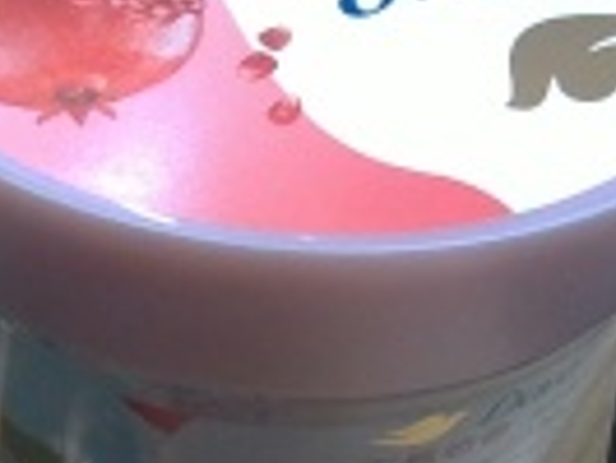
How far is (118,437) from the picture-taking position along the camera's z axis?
0.091 meters

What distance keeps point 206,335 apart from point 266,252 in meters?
0.011

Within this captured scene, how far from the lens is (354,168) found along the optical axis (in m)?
0.074

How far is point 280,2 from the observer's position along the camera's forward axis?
3.38 inches

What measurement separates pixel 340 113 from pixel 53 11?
2.6 cm

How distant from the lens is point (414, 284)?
70 millimetres

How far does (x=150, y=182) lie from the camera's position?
72 millimetres

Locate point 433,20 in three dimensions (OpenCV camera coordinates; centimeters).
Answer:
(1.0, -1.7, 8.6)

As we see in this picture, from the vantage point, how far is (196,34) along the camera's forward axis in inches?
3.25

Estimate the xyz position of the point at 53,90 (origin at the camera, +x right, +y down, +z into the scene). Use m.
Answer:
(-0.020, -0.011, 0.078)

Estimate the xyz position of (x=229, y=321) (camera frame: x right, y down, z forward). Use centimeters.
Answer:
(-0.6, 0.7, 7.3)

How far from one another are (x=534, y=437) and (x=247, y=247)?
0.052 m

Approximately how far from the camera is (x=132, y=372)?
8.1cm

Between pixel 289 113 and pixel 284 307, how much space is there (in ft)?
0.051

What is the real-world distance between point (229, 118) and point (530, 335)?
1.13 inches

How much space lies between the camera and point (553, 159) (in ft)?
0.250

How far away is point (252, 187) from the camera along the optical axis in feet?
0.236
